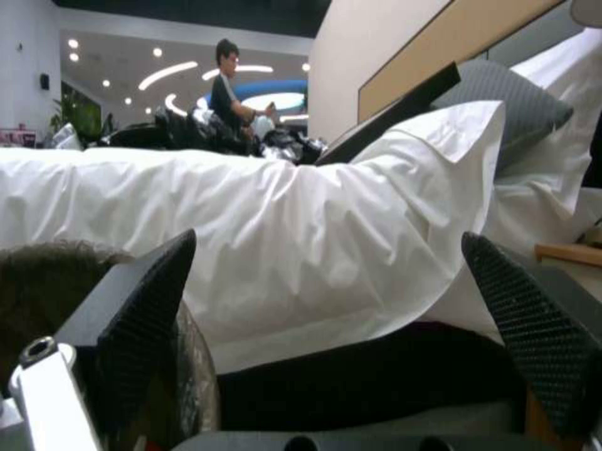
**Question:** the depth at pixel (448, 219)? Answer in centimeters. Roughly is fine. Tell me briefly.
**Answer:** 43 cm from the camera.

**Question:** camera to pixel (276, 141) distance pls
Answer in centimeters. Roughly is fine. Tell me briefly.
**Answer:** 111 cm from the camera.

**Question:** Along the viewing direction, how far away is pixel (438, 322)? Answer in centimeters. Roughly is fine. Tell me briefly.
**Answer:** Maybe 52 cm.

**Question:** How far is pixel (327, 332) from where the picture was taken? Answer in centimeters. Roughly is fine. Tell me briefly.
**Answer:** 44 cm.

**Question:** Taking depth into account, what's the distance between pixel (276, 141) and pixel (95, 176)? Answer in centimeters. Roughly is fine. Tell me briefly.
**Answer:** About 74 cm.

